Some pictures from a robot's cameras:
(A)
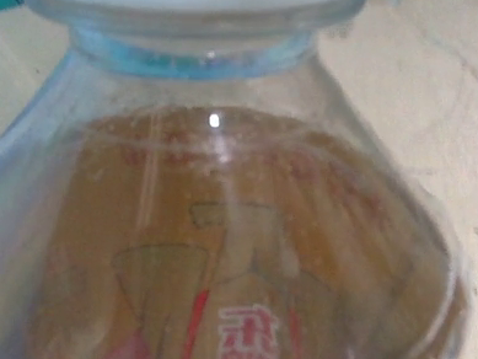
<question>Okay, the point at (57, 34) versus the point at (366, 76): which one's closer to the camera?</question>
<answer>The point at (366, 76)</answer>
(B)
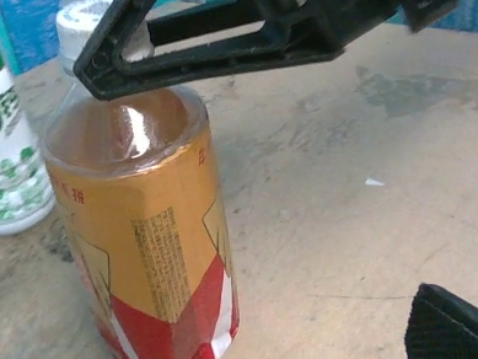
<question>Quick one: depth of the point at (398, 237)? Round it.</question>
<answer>Approximately 33 centimeters</answer>
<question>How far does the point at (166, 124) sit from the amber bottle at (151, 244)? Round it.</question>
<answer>Approximately 5 centimeters</answer>
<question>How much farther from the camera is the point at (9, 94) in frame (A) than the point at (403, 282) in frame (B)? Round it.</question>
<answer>18 centimeters</answer>
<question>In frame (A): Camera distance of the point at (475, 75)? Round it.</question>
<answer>Approximately 33 centimeters</answer>
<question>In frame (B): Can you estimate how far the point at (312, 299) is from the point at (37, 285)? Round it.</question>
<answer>Approximately 18 centimeters</answer>
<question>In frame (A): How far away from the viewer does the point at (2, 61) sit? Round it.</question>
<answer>Approximately 53 centimeters</answer>
